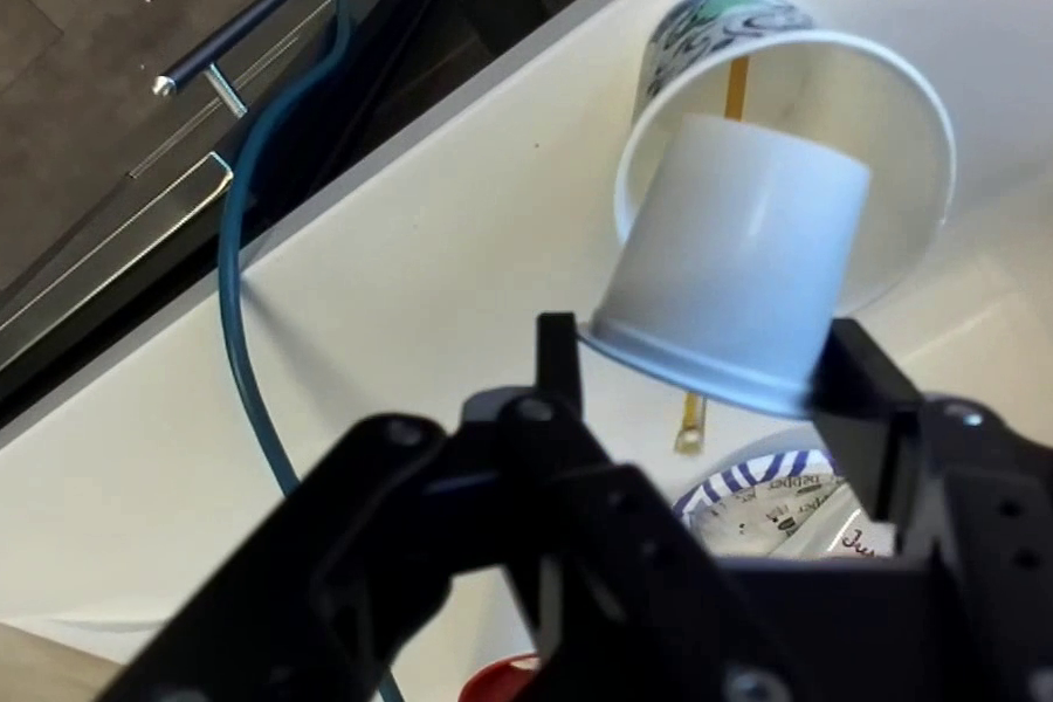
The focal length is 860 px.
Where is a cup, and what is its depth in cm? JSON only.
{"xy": [722, 294], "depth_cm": 14.8}
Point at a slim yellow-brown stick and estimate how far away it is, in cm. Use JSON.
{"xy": [733, 97], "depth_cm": 29.4}
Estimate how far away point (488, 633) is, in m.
0.366
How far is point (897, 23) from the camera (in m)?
0.312
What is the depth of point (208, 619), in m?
0.085
